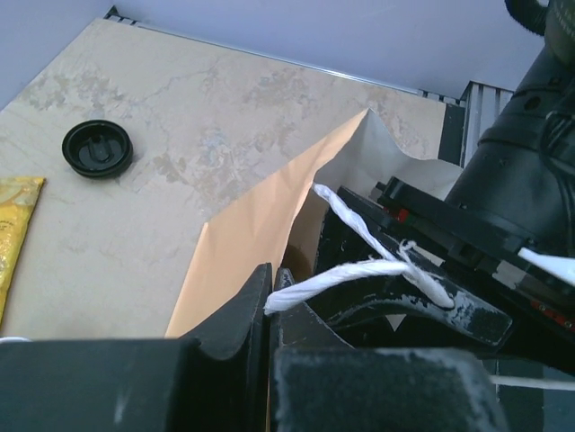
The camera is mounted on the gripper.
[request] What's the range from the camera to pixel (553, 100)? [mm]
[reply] 133 mm
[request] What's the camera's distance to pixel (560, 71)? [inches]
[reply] 5.2 in
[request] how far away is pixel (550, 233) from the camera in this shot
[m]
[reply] 0.128 m
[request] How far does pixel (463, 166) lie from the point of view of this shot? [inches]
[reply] 21.3 in
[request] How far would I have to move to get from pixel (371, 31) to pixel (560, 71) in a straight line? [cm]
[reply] 54.3 cm
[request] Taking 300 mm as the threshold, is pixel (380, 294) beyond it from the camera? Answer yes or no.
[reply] no
